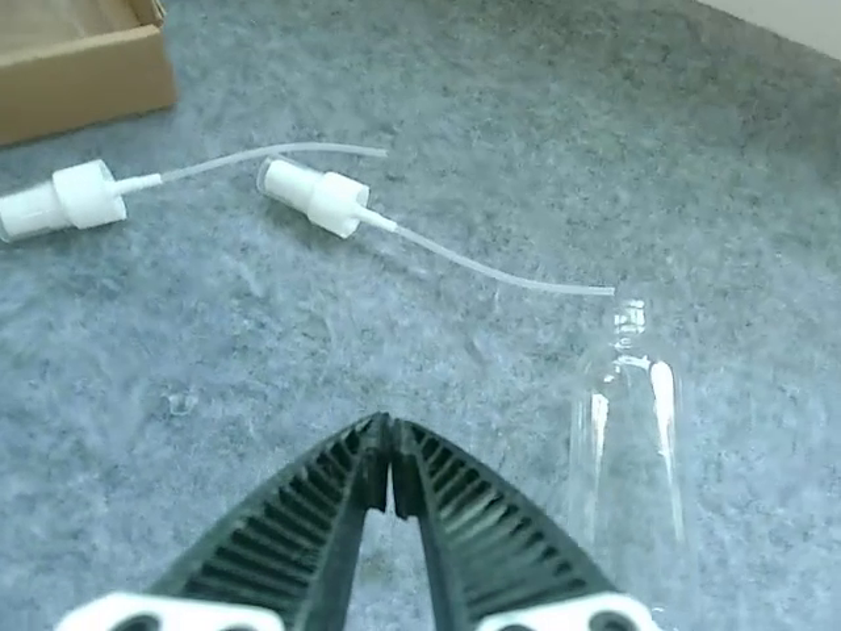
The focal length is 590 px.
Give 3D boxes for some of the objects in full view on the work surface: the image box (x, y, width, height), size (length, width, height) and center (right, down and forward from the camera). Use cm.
1. white spray nozzle: [258, 159, 139, 79], [5.7, 1.9, 2.0], [-3.9, -4.4, 24.2] cm

